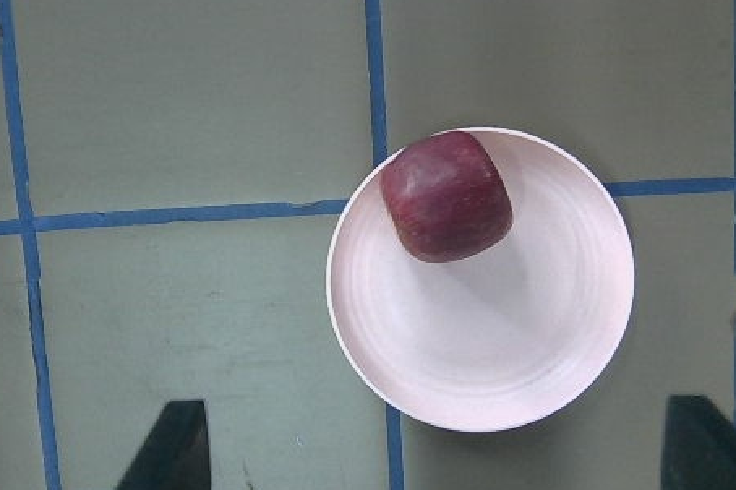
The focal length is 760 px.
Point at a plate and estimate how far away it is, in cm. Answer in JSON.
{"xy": [480, 343], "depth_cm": 51.2}
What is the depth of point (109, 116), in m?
0.500
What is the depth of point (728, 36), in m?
0.497
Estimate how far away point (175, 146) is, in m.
0.503
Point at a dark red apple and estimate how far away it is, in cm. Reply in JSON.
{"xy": [443, 189], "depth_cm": 42.7}
